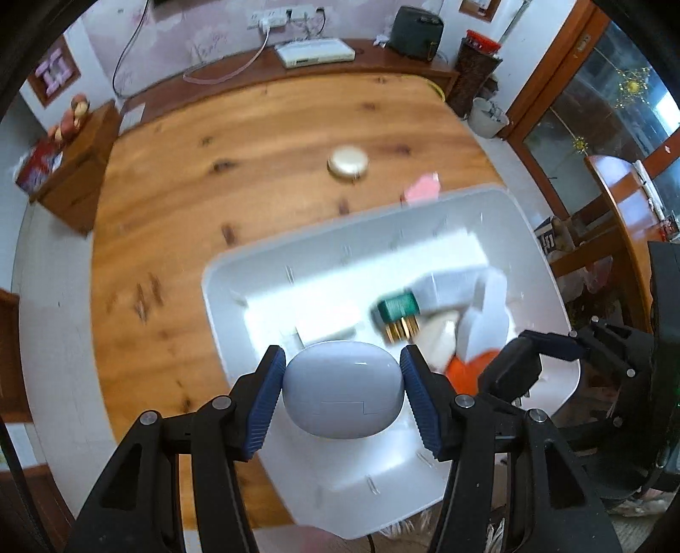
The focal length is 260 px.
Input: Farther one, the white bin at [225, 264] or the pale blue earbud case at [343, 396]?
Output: the white bin
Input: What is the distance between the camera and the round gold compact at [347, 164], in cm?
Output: 29.9 cm
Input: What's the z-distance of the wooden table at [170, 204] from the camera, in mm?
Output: 278 mm
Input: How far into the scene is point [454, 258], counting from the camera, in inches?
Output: 11.5 in
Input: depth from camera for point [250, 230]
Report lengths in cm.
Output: 27.8 cm
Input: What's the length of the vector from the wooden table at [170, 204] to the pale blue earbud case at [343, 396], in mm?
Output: 325 mm
